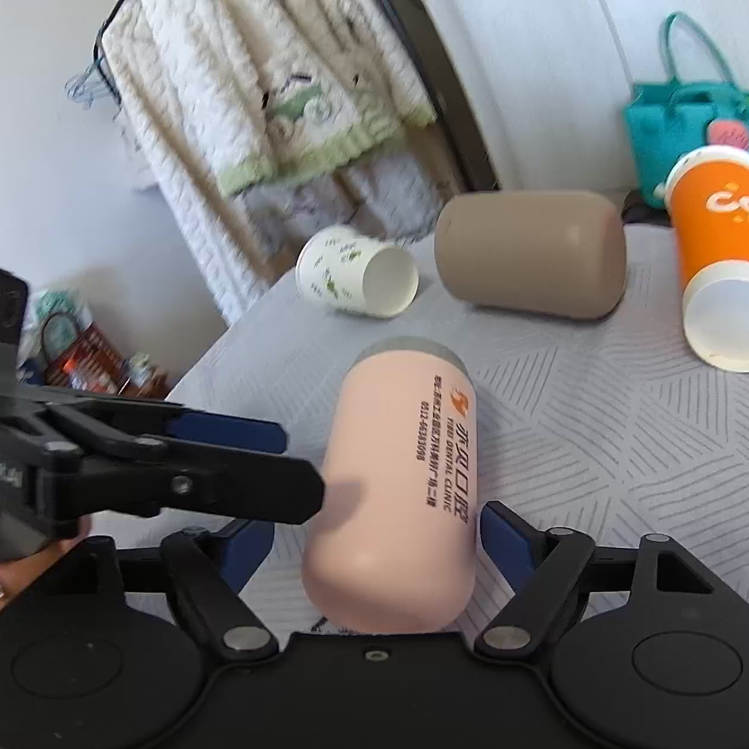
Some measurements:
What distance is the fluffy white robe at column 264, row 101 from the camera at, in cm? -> 58.7
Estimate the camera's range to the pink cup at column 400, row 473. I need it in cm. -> 13.1
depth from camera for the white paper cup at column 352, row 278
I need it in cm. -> 29.3
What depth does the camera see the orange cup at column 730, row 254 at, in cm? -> 14.0
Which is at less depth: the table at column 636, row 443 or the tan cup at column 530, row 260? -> table
